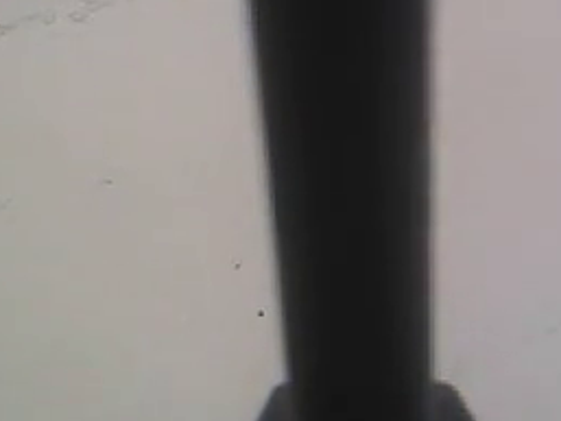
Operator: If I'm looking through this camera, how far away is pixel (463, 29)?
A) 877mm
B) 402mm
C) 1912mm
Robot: B
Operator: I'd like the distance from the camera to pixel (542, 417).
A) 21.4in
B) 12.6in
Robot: B
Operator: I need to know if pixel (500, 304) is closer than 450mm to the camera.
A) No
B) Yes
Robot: B
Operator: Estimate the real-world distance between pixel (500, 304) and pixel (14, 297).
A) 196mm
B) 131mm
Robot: A
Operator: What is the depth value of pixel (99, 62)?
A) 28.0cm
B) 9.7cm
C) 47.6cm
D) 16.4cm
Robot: C
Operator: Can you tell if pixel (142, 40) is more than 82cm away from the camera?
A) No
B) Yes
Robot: A
